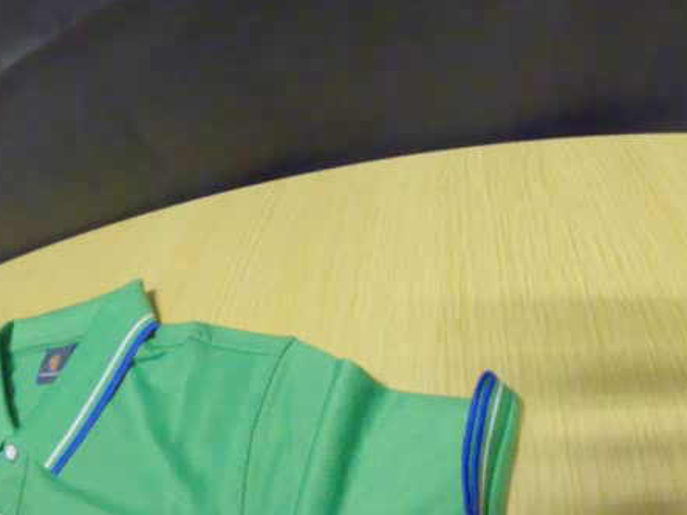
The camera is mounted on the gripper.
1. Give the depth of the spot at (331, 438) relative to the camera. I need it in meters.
Close to 0.168 meters.
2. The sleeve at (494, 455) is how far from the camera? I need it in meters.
0.145 meters, roughly.
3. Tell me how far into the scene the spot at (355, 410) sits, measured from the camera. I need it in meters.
0.177 meters or so.
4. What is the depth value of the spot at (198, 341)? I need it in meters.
About 0.239 meters.
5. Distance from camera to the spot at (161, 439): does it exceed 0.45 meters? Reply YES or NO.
NO
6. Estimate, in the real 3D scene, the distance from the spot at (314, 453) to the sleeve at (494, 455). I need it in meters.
Around 0.064 meters, point to point.
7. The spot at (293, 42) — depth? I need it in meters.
Maybe 0.273 meters.
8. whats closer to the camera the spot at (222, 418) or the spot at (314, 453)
The spot at (314, 453), by the look of it.
